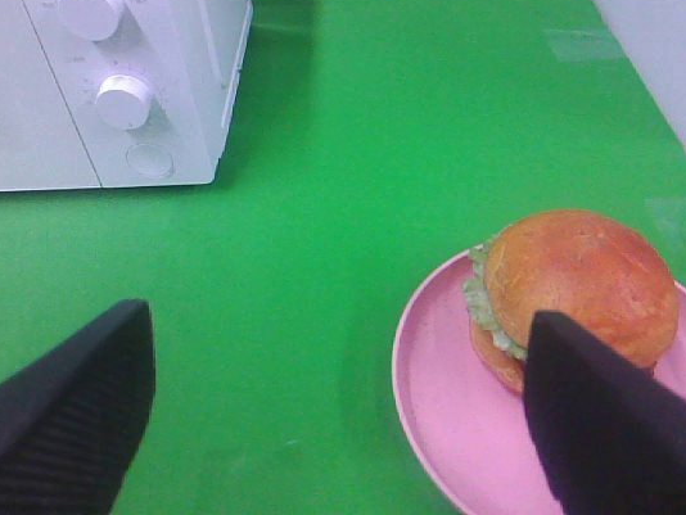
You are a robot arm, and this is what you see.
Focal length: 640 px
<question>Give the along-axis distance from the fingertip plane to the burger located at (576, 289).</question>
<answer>about 183 mm</answer>
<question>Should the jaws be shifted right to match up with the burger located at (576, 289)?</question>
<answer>yes</answer>
